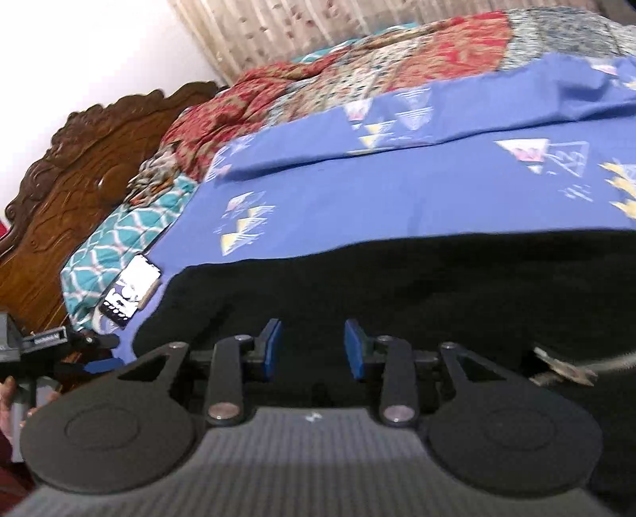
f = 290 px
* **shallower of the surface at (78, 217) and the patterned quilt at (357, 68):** The patterned quilt at (357, 68).
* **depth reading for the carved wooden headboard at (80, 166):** 89.6 centimetres.
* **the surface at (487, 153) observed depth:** 33.2 centimetres.
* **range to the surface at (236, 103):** 95.4 centimetres.
